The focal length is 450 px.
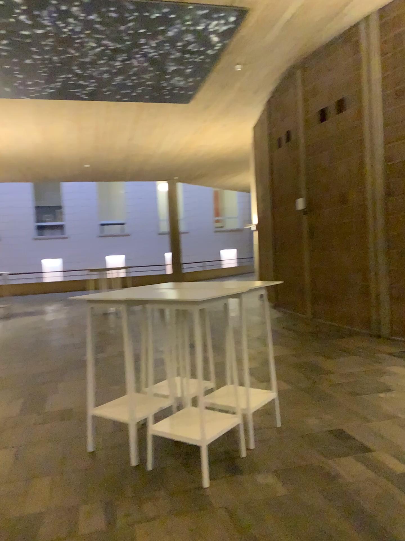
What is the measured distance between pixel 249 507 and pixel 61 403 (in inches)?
97.2

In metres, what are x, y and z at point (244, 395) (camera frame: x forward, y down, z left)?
(3.46, 1.01, -0.33)

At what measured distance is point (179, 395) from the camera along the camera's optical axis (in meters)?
3.67

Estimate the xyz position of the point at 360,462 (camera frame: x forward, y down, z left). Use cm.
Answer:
(295, 130, -105)

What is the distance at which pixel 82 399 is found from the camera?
4461 mm

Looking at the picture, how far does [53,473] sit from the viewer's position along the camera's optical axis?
3057 millimetres

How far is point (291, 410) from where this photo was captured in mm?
4004

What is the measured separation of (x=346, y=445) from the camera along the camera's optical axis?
3205mm

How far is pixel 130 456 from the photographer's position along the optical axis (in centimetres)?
318

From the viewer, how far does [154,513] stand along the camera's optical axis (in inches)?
99.4

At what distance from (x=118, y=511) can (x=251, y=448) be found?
3.57 feet

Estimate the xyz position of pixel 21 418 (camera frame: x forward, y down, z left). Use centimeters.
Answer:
(411, 141, 165)

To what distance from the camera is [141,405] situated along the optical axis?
3389 millimetres

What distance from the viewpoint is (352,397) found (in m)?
4.18
